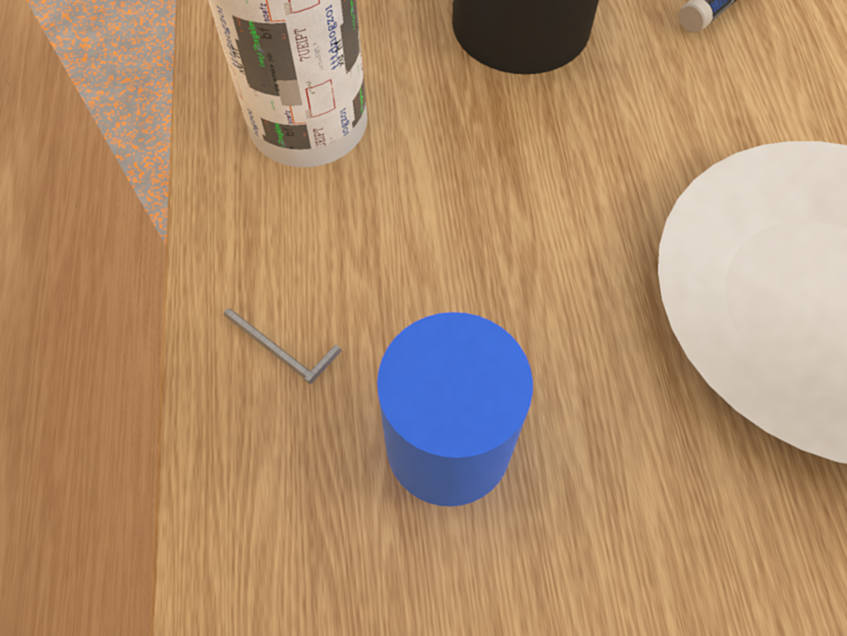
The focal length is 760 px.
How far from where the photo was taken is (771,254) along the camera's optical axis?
386mm

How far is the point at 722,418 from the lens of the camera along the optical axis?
35.2cm

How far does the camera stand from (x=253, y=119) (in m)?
0.39

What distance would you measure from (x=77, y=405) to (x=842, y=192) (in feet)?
1.67

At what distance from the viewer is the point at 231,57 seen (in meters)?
0.36

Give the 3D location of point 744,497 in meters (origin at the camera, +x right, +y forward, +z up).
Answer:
(0.141, 0.336, -0.079)

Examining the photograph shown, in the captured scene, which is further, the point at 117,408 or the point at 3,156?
the point at 117,408

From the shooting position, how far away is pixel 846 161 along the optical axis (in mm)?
394

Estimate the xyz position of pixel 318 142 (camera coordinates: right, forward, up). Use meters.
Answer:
(-0.054, 0.399, 0.091)

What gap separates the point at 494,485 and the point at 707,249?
6.32 inches

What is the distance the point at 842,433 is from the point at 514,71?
0.842 ft

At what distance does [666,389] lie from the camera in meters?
0.36

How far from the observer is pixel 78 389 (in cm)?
56.1

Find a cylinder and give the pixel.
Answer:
(453,405)

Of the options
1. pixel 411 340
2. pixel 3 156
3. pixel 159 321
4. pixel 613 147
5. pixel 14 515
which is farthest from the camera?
pixel 159 321

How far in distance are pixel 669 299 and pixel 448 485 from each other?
0.14 metres

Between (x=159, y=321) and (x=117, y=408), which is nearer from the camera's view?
(x=117, y=408)

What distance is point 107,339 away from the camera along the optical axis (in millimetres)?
627
